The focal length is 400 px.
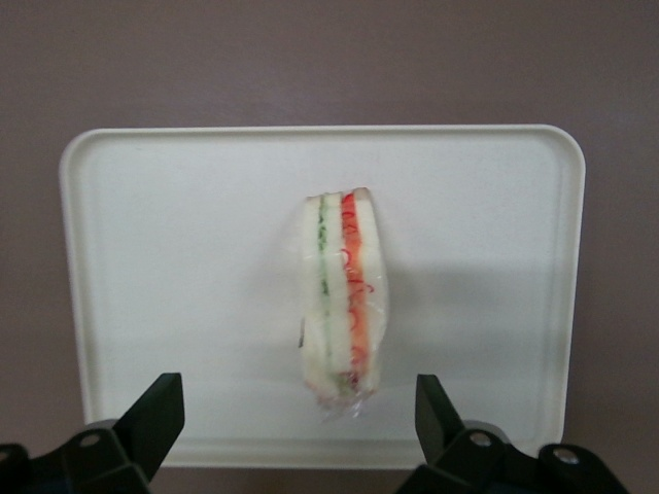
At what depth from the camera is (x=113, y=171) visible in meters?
0.298

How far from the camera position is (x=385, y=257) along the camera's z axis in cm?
30.4

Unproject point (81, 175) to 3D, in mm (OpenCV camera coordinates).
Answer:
(-188, -58, 298)

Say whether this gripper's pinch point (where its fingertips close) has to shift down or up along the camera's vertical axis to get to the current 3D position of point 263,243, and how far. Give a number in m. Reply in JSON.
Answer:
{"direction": "up", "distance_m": 0.059}

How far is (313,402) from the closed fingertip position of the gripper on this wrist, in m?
0.172

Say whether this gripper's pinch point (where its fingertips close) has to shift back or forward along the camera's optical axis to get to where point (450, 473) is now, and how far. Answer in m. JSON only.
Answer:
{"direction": "back", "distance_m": 0.076}

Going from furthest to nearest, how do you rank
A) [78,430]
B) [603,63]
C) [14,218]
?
[78,430]
[14,218]
[603,63]

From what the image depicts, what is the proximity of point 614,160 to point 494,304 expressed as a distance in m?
0.135

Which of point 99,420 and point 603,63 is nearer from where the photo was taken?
point 603,63

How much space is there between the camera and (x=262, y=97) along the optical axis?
29.0cm

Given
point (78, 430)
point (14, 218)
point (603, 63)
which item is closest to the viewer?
point (603, 63)

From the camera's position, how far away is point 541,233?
297 millimetres

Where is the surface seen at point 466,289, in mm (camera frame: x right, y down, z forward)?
(103, 29, 305)

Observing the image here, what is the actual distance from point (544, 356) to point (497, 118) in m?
0.186

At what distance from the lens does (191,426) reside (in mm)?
326

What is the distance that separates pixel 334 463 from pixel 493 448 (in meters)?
0.263

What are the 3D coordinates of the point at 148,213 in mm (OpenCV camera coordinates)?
(-139, -30, 302)

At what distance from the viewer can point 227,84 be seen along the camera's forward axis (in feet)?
0.950

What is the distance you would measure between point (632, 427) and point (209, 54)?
0.435 meters

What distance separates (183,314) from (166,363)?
0.145 feet

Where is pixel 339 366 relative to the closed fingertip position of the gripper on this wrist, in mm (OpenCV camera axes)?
(16, 9, 52)

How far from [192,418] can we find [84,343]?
0.105 meters

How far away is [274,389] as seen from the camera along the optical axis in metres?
0.320

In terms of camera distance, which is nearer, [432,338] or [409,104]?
[409,104]

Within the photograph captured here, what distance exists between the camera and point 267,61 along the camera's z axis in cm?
28.7

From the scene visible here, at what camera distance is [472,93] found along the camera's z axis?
0.286 metres

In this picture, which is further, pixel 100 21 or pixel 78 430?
pixel 78 430
